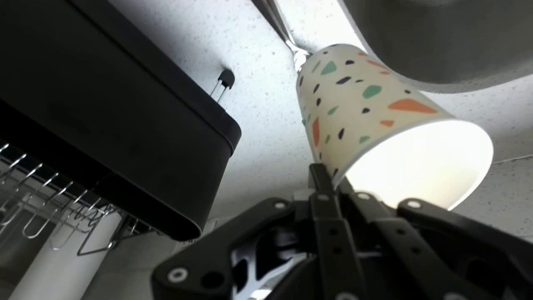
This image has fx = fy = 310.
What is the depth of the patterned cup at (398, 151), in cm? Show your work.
Real span ≈ 12.5 cm
Edge pixels: (296, 85), (467, 195)
Span in the image = √((467 - 296)² + (195 - 85)²) = 203 px
Depth = focal length · real span / span in the image = 310 · 12.5 / 203 = 19.1 cm
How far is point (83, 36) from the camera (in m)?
0.25
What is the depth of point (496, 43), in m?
0.29
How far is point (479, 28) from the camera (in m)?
0.29
